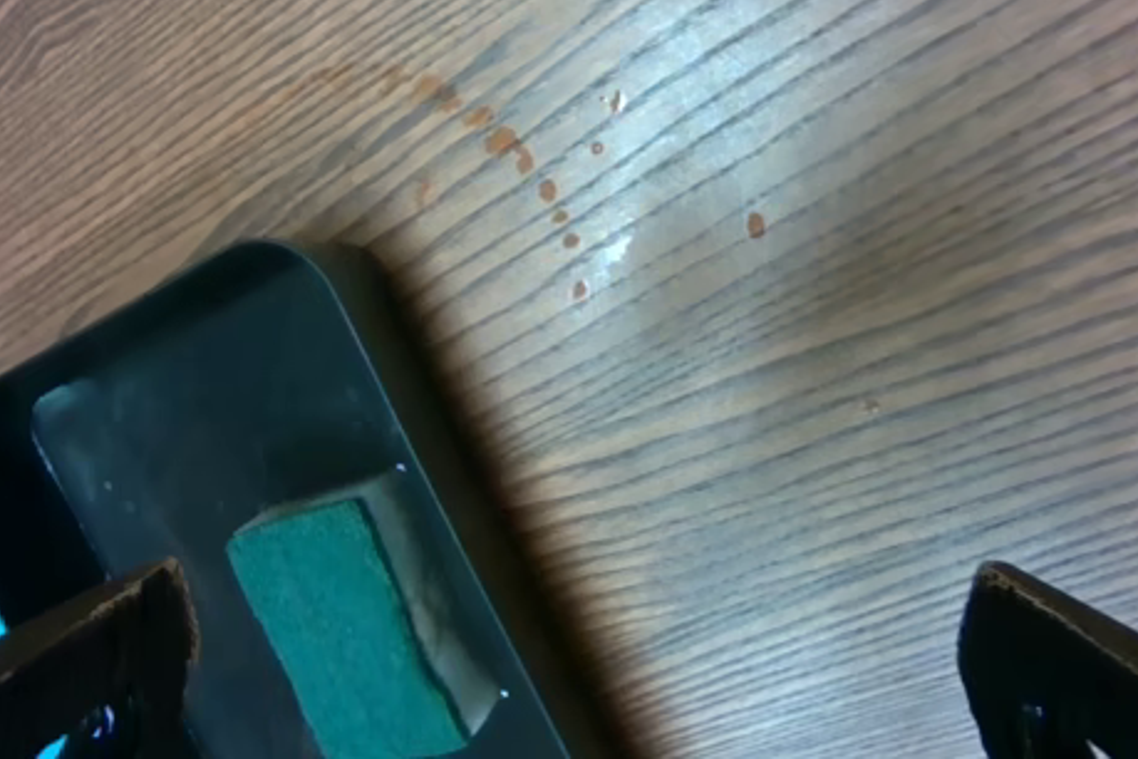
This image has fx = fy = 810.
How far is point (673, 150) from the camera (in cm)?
23.4
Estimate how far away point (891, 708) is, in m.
0.252
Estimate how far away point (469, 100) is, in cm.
24.6
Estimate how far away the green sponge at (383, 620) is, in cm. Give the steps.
Physical span ≈ 5.9 cm
Edge pixels: (287, 669), (438, 593)
Span in pixels = √((438 - 287)² + (669 - 593)²) = 169 px
Depth = focal length · physical span / span in pixels = 810 · 5.9 / 169 = 28.3 cm
